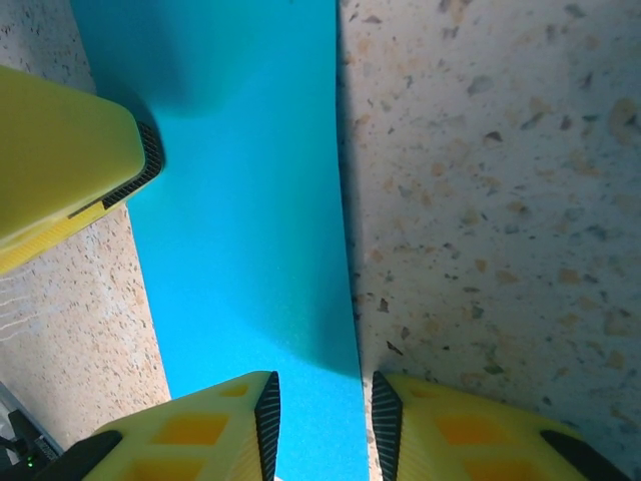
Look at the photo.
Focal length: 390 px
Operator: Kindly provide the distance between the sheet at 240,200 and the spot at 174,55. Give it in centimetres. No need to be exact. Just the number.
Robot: 4
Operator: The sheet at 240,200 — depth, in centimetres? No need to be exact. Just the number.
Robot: 10
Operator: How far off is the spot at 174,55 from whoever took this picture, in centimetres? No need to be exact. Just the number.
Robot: 10
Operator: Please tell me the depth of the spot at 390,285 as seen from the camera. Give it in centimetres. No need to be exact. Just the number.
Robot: 8
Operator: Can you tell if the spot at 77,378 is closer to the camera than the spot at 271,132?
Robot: Nope
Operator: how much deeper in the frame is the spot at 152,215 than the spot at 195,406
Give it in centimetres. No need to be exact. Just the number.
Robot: 6
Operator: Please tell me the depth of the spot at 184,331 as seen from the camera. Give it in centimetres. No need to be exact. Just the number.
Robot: 14
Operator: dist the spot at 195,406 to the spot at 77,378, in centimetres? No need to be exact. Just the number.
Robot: 24
